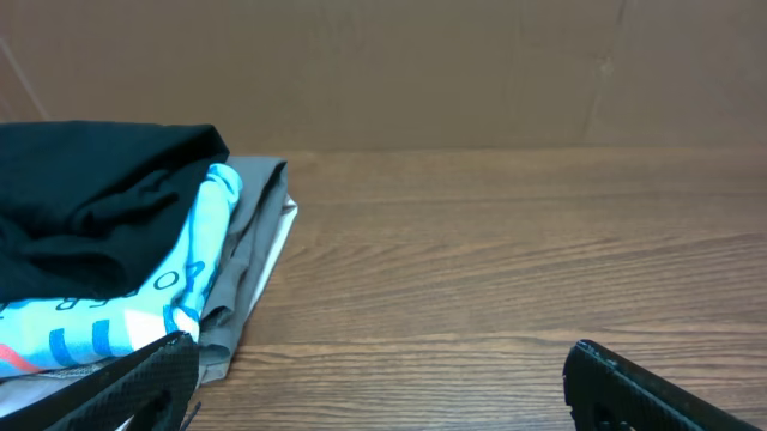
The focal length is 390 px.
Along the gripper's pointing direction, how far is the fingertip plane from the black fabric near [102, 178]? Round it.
About 0.18 m.
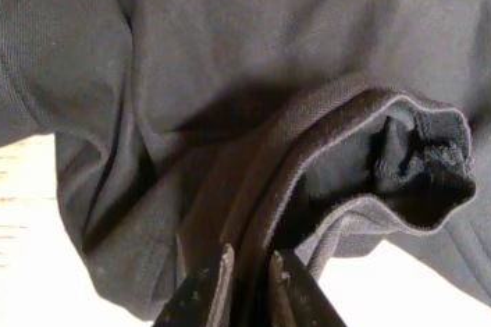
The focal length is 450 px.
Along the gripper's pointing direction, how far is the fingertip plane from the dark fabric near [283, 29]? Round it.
About 0.13 m.
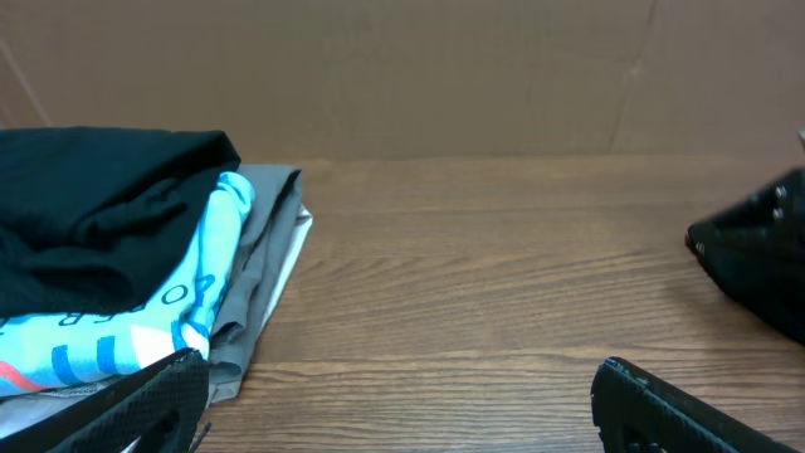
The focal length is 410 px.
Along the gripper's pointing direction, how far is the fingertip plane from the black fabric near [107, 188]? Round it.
About 0.18 m.
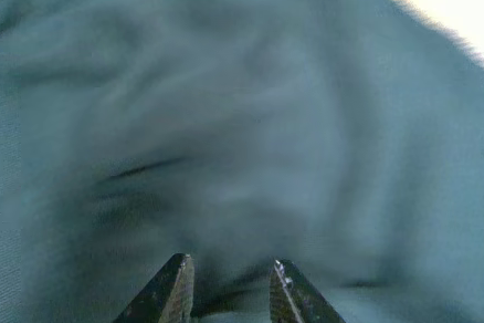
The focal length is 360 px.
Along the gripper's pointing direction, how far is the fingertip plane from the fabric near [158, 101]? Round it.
About 0.11 m.
